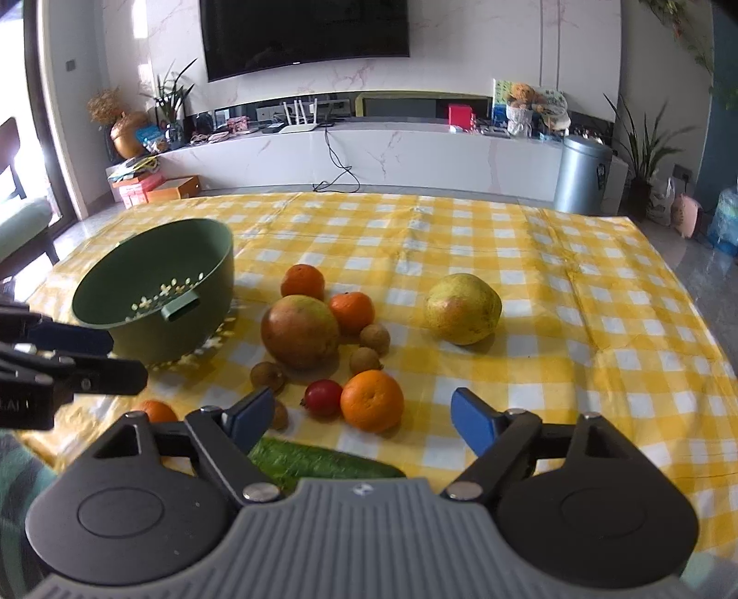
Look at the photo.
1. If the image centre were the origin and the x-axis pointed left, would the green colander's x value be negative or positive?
positive
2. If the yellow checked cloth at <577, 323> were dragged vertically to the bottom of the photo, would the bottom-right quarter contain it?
yes
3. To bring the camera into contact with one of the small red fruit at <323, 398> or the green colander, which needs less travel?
the small red fruit
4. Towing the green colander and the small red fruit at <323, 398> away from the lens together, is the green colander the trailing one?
no
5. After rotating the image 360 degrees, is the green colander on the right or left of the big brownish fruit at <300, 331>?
left
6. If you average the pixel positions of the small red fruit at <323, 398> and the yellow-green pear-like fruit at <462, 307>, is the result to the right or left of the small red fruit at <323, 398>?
right
